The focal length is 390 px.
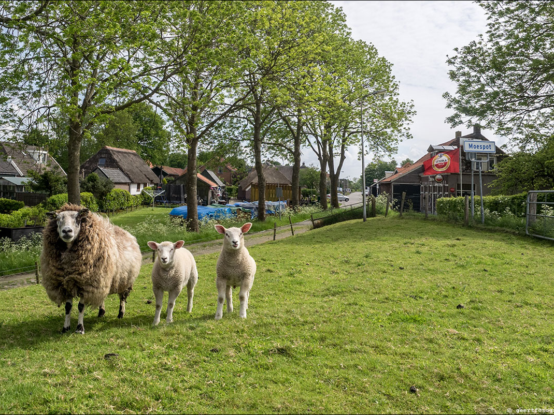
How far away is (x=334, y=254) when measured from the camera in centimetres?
1329

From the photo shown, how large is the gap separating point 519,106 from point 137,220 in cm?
2641

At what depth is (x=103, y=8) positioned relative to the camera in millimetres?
7815

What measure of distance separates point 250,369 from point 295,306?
113 inches

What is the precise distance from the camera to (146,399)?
3.58 metres

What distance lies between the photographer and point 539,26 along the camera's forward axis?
9679 millimetres

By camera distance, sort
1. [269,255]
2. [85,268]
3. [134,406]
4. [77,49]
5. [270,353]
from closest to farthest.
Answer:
[134,406], [270,353], [85,268], [77,49], [269,255]

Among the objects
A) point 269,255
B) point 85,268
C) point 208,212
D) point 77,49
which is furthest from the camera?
point 208,212

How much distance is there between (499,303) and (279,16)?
15973 mm

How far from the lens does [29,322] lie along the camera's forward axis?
6.05m

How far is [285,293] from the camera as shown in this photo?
8241 millimetres

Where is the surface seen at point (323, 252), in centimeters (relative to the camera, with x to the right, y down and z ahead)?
(163, 159, 1396)

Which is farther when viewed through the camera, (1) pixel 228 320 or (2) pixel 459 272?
(2) pixel 459 272

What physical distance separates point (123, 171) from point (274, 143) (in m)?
26.9

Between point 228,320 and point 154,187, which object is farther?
point 154,187

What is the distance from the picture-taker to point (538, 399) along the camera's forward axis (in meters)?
3.81

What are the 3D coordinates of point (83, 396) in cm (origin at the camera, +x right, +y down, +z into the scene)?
(-173, 169, 354)

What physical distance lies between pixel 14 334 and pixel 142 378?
2.47 metres

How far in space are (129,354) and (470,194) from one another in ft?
63.2

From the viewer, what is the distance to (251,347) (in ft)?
16.2

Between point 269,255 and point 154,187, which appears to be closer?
point 269,255

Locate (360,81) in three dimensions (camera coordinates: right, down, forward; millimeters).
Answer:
(5949, -8998, 28074)

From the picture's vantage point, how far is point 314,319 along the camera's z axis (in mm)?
6237
